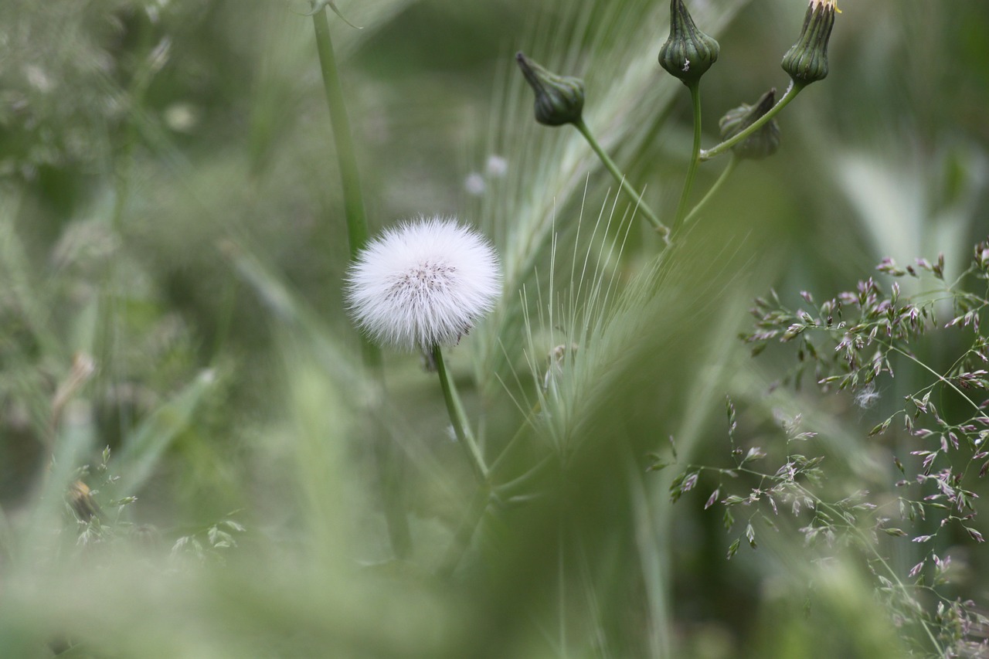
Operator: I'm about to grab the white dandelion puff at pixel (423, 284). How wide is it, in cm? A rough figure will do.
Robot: 3 cm
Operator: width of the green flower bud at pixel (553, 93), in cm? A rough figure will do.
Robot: 1 cm
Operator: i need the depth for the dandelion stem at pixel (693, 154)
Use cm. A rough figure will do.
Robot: 18 cm
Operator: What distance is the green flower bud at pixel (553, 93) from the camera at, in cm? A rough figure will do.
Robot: 19 cm
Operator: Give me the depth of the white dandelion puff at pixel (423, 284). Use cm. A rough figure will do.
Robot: 18 cm
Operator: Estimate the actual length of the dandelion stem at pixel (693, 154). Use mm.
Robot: 27 mm
